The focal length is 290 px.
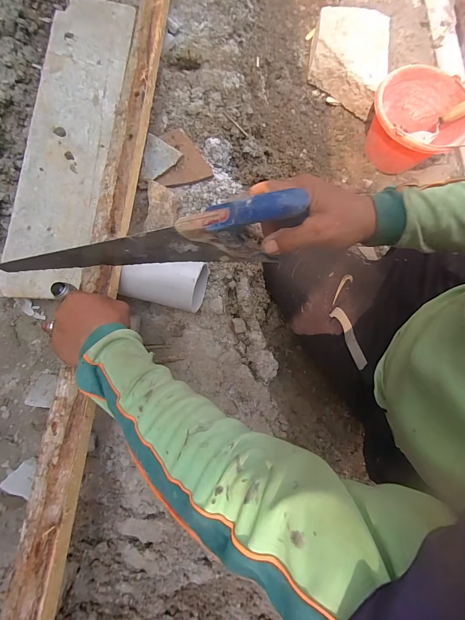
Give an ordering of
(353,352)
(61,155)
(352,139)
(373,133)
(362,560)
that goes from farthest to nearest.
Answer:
1. (352,139)
2. (373,133)
3. (61,155)
4. (353,352)
5. (362,560)

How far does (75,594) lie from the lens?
1.646ft

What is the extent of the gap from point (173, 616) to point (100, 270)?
0.627 meters

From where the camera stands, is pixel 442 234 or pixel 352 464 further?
pixel 352 464

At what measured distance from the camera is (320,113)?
875 millimetres

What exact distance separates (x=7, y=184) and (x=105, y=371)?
1.680 feet

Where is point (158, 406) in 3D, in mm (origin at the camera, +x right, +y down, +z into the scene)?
(-74, 96, 294)

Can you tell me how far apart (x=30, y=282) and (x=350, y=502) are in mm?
570

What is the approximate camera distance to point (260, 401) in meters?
0.552

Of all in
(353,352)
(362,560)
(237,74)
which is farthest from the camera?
(237,74)

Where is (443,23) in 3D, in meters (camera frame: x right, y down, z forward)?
(0.676, -0.921, 0.930)

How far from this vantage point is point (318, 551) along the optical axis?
0.178 meters

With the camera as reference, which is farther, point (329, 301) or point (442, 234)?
point (329, 301)

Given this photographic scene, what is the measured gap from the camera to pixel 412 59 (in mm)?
926

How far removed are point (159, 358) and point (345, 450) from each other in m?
0.466

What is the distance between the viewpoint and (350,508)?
181 millimetres

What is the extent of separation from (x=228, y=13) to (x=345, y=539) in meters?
0.982

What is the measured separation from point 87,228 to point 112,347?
0.314 meters

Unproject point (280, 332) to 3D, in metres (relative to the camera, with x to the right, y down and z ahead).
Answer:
(0.112, 0.053, 0.689)

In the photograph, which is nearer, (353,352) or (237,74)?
(353,352)

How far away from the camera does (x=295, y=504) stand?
198 millimetres

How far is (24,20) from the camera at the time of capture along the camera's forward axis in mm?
634

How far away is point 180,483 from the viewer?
0.246 m
